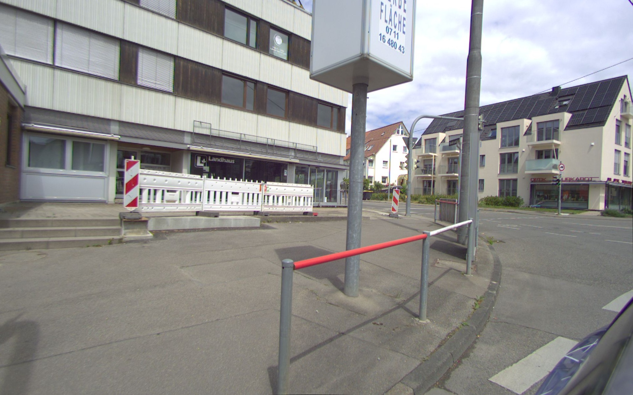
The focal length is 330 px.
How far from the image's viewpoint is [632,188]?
3320 cm

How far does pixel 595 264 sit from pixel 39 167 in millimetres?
15763

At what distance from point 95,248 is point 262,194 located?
214 inches

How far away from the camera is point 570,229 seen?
12.5 m

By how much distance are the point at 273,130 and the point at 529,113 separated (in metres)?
32.6

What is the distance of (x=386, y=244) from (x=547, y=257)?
11.8 ft

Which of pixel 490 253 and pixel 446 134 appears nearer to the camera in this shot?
pixel 490 253

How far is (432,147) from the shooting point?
43.7 meters

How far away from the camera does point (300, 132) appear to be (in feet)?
59.6

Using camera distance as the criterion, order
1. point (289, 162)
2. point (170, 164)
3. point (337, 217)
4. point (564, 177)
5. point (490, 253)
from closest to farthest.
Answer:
1. point (490, 253)
2. point (337, 217)
3. point (170, 164)
4. point (289, 162)
5. point (564, 177)

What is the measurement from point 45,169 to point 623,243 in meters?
18.5

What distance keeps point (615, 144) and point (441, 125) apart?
19.5 m

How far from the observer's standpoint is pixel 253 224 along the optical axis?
9579 millimetres

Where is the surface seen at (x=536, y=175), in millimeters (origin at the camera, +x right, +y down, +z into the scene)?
(22688, -1789, 33057)

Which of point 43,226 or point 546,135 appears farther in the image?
point 546,135

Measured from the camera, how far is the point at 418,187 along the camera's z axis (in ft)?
149

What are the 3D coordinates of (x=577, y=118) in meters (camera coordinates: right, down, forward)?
(25.06, -6.90, 30.92)

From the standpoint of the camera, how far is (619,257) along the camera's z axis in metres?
7.54

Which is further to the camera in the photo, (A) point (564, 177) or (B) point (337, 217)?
(A) point (564, 177)

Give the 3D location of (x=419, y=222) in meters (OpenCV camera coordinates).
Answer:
(4.31, 1.11, 13.13)

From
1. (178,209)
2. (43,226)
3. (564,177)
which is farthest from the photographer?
(564,177)

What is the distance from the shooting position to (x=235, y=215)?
10.1m

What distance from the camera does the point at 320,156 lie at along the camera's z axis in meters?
19.1
